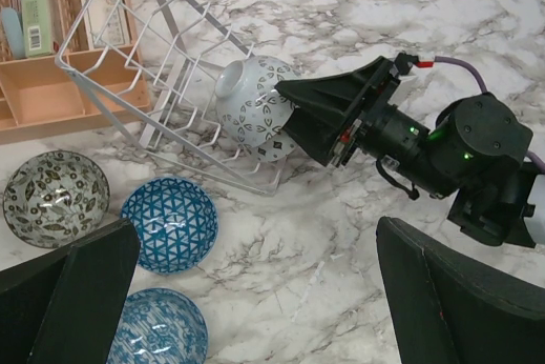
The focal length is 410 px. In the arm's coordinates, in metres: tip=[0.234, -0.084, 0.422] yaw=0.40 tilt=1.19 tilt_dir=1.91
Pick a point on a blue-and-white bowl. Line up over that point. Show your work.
Blue-and-white bowl: pixel (160, 345)
Where the gripper would land: (221, 285)
Error right in the image ≈ -0.071 m
Error up in the image ≈ -0.071 m
Image right, in the arm's axes = (cos(yaw), sin(yaw)) = (cos(0.40), sin(0.40)) = (0.921, 0.389)
Image up, in the arm's axes = (-sin(yaw), cos(yaw)) = (-0.389, 0.921)
Move = error right * image right + error up * image up = -0.071 * (0.921, 0.389) + (-0.071) * (-0.389, 0.921) = (-0.038, -0.093) m
New position = tip + move = (0.234, -0.084) + (-0.038, -0.093) = (0.196, -0.177) m
Length of the move = sqrt((-0.038)^2 + (-0.093)^2) = 0.100 m
Lined up before the move (within 0.02 m)? 0.100 >= 0.02, so no
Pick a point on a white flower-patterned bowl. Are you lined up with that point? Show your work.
White flower-patterned bowl: pixel (253, 114)
Where the gripper would land: (221, 285)
Error right in the image ≈ 0.024 m
Error up in the image ≈ 0.171 m
Image right, in the arm's axes = (cos(yaw), sin(yaw)) = (cos(0.40), sin(0.40)) = (0.921, 0.389)
Image up, in the arm's axes = (-sin(yaw), cos(yaw)) = (-0.389, 0.921)
Move = error right * image right + error up * image up = 0.024 * (0.921, 0.389) + 0.171 * (-0.389, 0.921) = (-0.044, 0.167) m
New position = tip + move = (0.234, -0.084) + (-0.044, 0.167) = (0.190, 0.083) m
Length of the move = sqrt((-0.044)^2 + 0.167^2) = 0.173 m
Lined up (within 0.02 m)? 0.173 >= 0.02, so no
